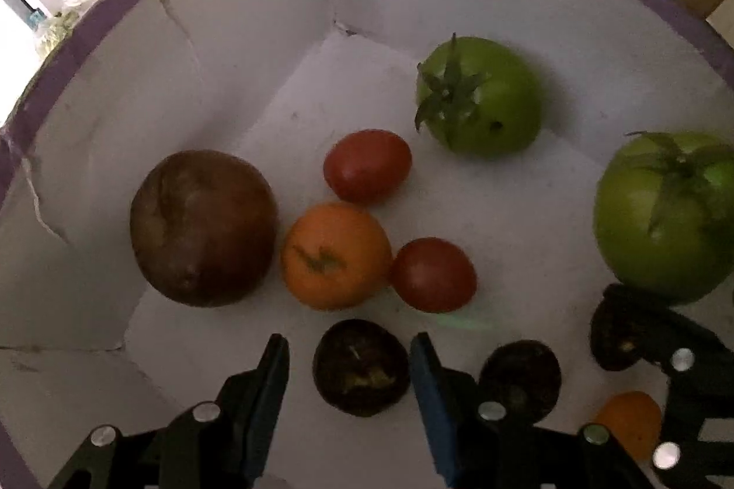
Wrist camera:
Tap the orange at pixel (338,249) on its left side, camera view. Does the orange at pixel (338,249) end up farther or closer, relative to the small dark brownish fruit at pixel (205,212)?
farther
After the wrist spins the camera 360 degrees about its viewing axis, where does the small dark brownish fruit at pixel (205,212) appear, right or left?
left
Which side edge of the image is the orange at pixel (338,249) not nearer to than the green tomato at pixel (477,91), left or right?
right
